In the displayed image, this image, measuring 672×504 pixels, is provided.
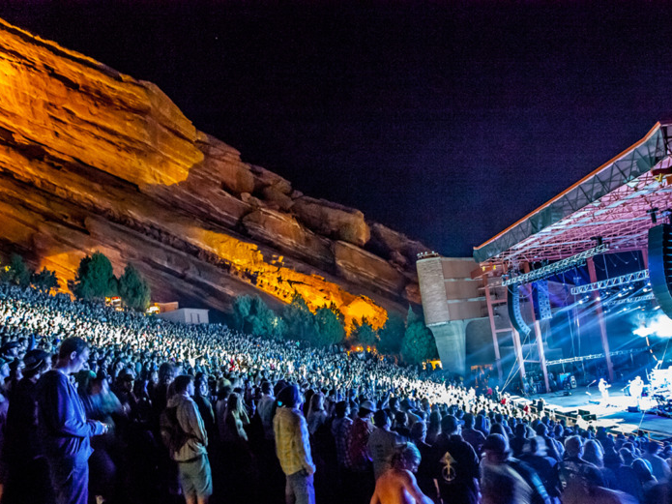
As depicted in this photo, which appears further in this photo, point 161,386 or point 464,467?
point 161,386

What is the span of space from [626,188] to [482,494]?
15.2 metres

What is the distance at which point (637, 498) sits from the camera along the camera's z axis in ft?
11.6

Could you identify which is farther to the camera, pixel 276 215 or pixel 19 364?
pixel 276 215

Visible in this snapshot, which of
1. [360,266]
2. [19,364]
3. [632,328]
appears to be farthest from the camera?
[360,266]

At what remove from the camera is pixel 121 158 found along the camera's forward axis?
43.8 m

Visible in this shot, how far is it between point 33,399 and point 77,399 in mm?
254

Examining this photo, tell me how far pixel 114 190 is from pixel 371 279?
21.7 meters

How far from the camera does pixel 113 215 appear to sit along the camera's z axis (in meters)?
44.2

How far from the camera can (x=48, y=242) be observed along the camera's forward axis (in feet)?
147

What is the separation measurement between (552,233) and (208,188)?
102ft

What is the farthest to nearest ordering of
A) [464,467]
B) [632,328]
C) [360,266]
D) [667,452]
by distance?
[360,266]
[632,328]
[667,452]
[464,467]

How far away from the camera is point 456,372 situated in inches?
1407

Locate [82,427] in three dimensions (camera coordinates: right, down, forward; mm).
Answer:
(-1586, 1095, 3535)

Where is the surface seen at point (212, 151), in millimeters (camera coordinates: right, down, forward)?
(-10551, -8563, 48186)

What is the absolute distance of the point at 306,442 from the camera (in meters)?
4.73

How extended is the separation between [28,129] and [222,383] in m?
43.9

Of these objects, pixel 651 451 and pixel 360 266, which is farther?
pixel 360 266

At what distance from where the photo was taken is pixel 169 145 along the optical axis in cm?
4576

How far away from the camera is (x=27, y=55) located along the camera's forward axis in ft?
142

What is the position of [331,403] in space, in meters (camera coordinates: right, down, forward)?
(-0.06, 1.92, 7.18)

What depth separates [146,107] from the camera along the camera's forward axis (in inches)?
1750

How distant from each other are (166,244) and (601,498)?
4397 cm
